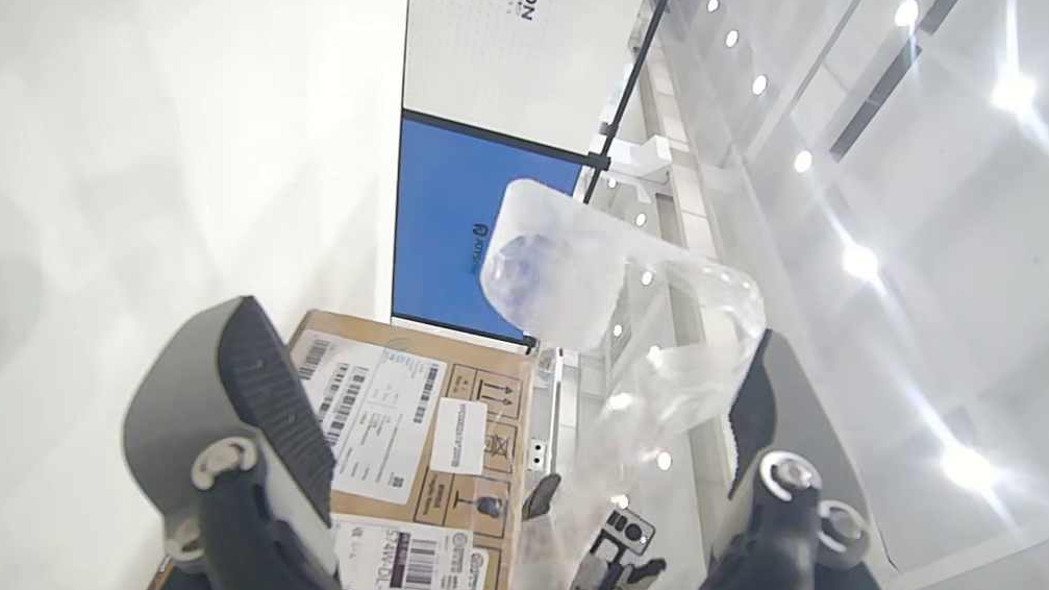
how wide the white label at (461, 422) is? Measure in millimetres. 30
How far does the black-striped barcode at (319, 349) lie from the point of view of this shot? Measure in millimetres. 301
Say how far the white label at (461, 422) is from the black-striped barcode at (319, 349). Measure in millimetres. 98
